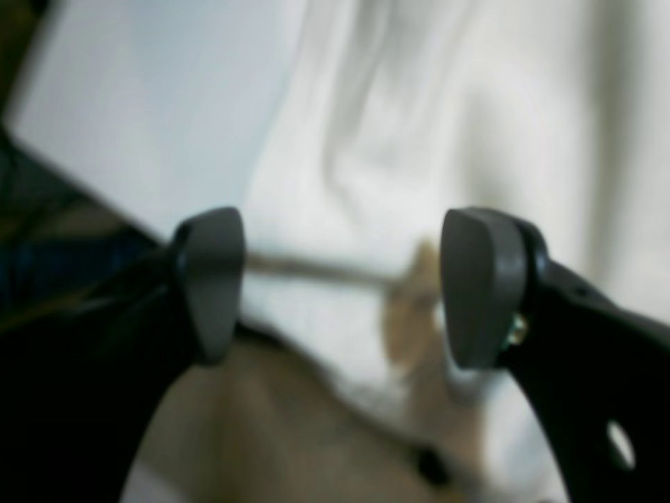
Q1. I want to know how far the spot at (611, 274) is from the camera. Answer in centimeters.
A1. approx. 12.5 centimeters

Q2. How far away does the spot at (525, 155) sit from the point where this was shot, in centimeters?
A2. approx. 12.9 centimeters

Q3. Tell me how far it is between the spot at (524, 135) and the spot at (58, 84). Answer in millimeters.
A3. approx. 200 millimeters

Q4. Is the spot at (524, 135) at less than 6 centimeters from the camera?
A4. no

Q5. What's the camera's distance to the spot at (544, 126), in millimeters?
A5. approx. 127 millimeters

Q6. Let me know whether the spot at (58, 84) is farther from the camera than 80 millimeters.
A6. yes

